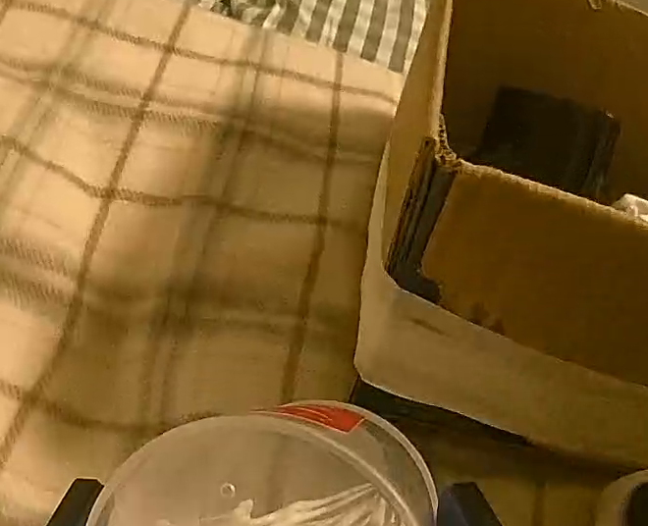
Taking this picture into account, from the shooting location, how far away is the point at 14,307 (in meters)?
0.198

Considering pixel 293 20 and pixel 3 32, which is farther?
pixel 293 20

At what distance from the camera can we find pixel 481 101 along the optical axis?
290mm

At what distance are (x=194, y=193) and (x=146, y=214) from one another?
23 millimetres

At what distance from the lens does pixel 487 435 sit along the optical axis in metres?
0.187

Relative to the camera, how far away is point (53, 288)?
210 millimetres

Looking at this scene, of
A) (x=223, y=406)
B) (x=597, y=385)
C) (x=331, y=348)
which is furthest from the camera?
(x=331, y=348)

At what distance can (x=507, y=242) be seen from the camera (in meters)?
0.126

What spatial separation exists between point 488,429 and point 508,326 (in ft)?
0.174

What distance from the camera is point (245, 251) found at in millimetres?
236

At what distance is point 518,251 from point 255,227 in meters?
0.138

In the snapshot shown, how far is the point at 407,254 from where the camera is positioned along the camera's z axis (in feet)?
0.454

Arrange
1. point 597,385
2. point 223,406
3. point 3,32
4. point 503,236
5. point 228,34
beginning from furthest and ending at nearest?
point 228,34 → point 3,32 → point 223,406 → point 597,385 → point 503,236

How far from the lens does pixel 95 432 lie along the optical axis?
18.2 cm

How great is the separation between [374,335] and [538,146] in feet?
0.453

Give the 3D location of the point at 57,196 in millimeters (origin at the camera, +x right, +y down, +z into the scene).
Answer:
(-107, -29, 228)

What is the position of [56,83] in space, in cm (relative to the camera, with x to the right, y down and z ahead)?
(-12.2, -8.7, 25.6)

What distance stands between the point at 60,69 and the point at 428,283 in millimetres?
216

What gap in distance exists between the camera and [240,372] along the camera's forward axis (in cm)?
19.9

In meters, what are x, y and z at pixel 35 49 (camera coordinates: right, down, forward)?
(-0.138, -0.109, 0.261)

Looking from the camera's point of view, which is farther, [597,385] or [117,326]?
[117,326]

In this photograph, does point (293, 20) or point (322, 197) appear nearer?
point (322, 197)

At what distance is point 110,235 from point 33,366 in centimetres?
6.5
